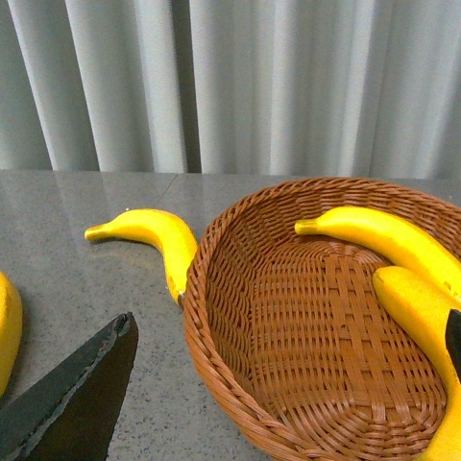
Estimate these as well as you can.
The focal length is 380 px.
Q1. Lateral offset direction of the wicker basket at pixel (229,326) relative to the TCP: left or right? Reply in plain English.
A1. The side of the gripper that the wicker basket at pixel (229,326) is on is the left.

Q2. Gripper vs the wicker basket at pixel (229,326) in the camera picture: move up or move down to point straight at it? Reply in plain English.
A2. In image space, the end effector points at the wicker basket at pixel (229,326) after moving down.

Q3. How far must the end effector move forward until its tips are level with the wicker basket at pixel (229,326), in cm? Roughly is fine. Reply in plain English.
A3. To be level with the wicker basket at pixel (229,326), the gripper must still advance 14 cm.

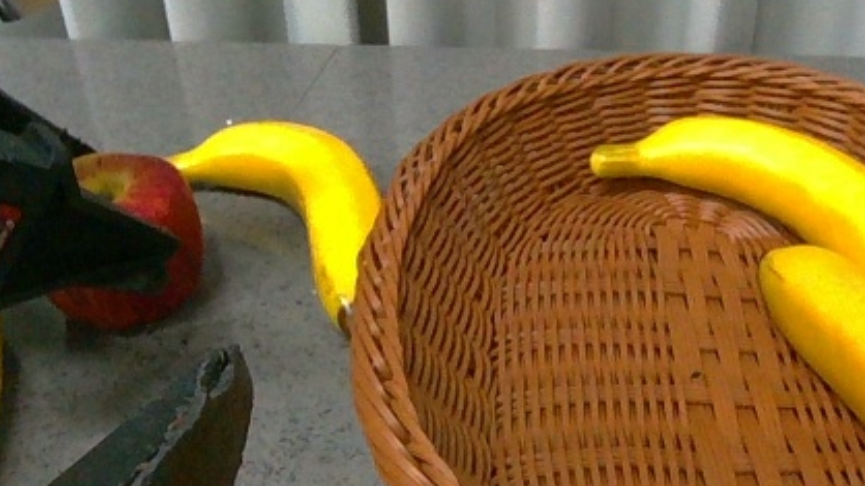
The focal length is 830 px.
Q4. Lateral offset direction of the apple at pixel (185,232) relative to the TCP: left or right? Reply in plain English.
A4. The side of the gripper that the apple at pixel (185,232) is on is the left.

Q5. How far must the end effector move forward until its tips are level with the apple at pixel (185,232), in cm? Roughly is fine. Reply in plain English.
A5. To be level with the apple at pixel (185,232), the gripper must still advance 21 cm.

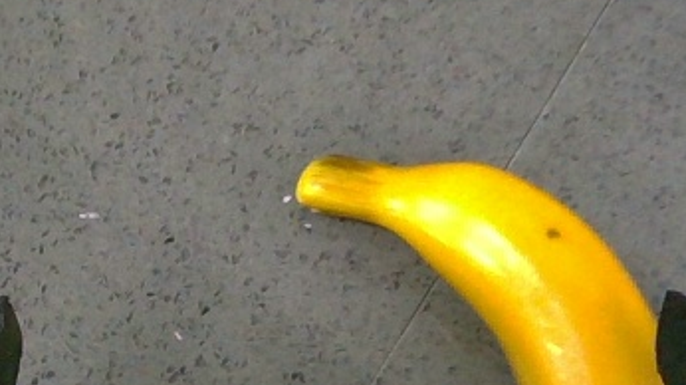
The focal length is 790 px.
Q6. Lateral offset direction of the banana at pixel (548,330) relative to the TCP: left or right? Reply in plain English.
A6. The side of the gripper that the banana at pixel (548,330) is on is the right.

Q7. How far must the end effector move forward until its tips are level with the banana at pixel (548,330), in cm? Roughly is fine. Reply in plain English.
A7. To be level with the banana at pixel (548,330), the gripper must still advance 8 cm.

